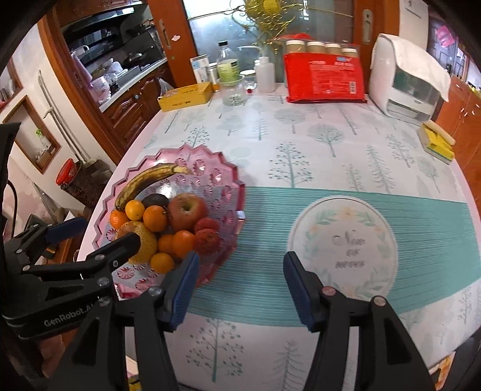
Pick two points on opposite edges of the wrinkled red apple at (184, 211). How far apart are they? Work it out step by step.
Real size ≈ 5.8 cm
Opposite edges: (169, 213), (207, 209)
Size in the image = sqrt((207 - 169)^2 + (213 - 209)^2) = 38 px
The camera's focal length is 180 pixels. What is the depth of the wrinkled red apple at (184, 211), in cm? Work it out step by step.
Depth = focal length * real size / size in the image = 180 * 5.8 / 38 = 27.5 cm
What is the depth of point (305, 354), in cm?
18.1
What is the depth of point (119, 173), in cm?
43.1
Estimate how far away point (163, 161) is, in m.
0.333
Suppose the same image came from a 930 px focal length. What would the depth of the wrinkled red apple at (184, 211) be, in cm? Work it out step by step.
Depth = focal length * real size / size in the image = 930 * 5.8 / 38 = 141.9 cm
